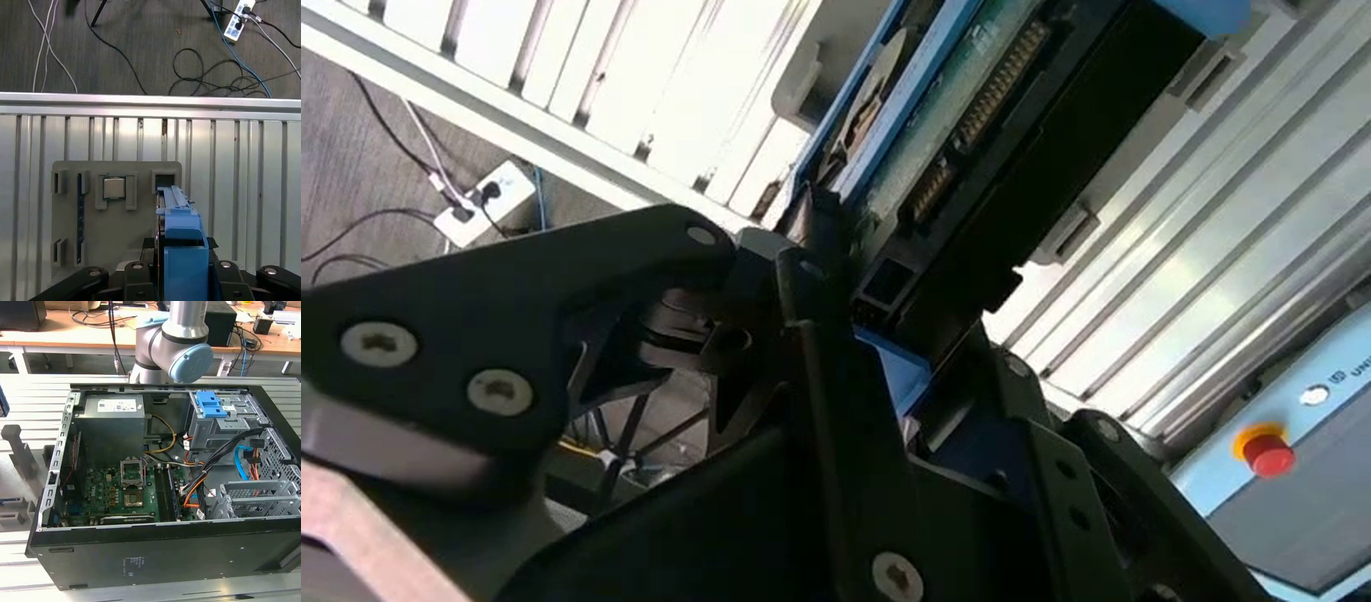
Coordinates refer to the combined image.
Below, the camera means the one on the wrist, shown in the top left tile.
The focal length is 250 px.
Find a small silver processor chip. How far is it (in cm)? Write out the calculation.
Location: (113, 187)
Endpoints: (114, 177), (114, 199)
Size in the image = 199 - 177 = 22 px
Physical size ≈ 3.4 cm
Depth = focal length * physical size / size in the image = 250 * 3.4 / 22 = 38.6 cm
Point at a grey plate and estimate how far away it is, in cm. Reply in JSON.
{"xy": [118, 237], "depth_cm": 39.6}
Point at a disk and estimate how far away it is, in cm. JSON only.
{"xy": [173, 206], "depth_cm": 15.1}
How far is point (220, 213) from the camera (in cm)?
40.8
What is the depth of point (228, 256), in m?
0.406
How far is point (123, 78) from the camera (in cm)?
126.5
